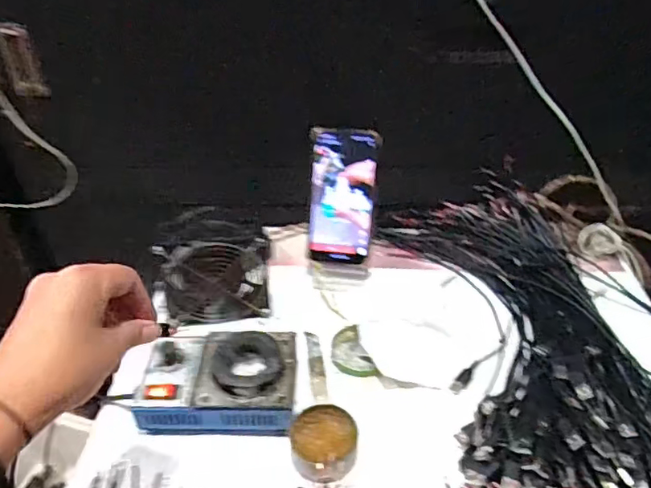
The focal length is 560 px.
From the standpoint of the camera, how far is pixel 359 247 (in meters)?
0.684

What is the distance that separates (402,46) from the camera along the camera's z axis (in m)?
0.750

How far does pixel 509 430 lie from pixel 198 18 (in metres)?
0.622

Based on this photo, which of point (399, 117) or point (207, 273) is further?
point (399, 117)

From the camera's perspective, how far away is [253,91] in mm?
792

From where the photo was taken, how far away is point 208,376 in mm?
534

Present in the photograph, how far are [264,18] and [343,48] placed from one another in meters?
0.114

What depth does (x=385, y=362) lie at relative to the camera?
58.1cm

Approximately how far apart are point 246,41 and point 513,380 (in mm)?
550

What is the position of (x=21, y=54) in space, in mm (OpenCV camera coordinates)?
(-358, -223, 660)

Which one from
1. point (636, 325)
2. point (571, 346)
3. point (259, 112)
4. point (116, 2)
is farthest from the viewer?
point (259, 112)

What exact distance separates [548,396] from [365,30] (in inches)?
20.05

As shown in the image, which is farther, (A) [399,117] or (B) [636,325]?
(A) [399,117]

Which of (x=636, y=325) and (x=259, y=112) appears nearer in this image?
(x=636, y=325)

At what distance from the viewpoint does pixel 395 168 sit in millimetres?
785

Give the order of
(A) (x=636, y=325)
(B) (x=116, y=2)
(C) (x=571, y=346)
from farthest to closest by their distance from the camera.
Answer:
1. (B) (x=116, y=2)
2. (A) (x=636, y=325)
3. (C) (x=571, y=346)

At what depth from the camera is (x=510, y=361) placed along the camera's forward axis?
1.930ft

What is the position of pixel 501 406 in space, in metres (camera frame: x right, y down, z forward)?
(0.165, 0.153, 0.527)

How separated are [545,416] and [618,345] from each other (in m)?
0.158

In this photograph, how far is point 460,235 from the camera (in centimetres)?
74.4

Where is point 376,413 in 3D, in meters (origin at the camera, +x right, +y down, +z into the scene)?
(0.051, 0.169, 0.557)

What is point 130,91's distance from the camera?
76.2cm

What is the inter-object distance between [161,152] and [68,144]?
0.121 meters
